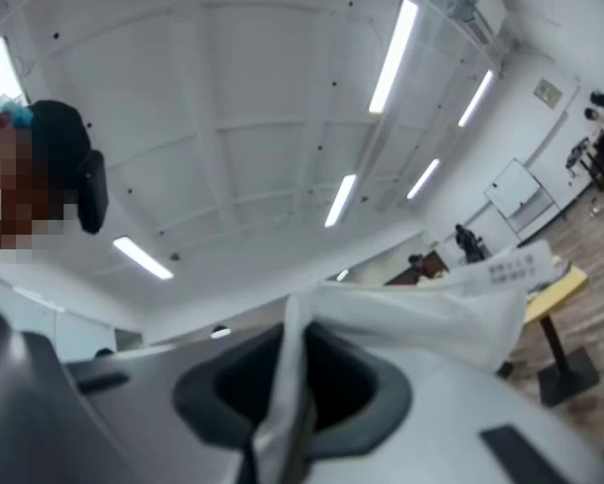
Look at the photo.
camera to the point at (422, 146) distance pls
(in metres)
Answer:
3.720 m
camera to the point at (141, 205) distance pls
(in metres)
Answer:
2.394 m
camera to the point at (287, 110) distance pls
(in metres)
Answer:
2.237 m
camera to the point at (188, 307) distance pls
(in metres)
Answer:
3.524 m
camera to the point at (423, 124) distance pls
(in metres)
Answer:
3.123 m
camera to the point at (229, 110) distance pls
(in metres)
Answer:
1.947 m
